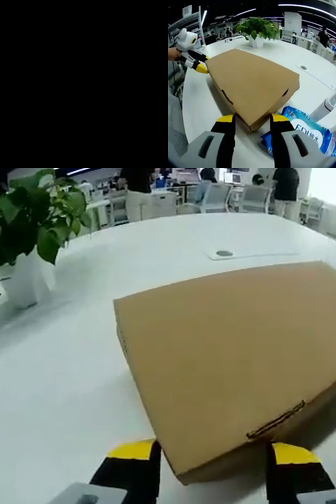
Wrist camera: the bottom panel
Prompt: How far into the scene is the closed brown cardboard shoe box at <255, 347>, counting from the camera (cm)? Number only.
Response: 12.5

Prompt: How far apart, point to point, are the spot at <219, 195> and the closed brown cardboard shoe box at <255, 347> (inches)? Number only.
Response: 109.9

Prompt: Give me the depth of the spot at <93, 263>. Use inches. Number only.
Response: 20.5

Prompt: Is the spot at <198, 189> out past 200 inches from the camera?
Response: nope

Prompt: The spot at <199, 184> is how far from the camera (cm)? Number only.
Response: 214.2

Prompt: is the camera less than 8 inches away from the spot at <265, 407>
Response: yep

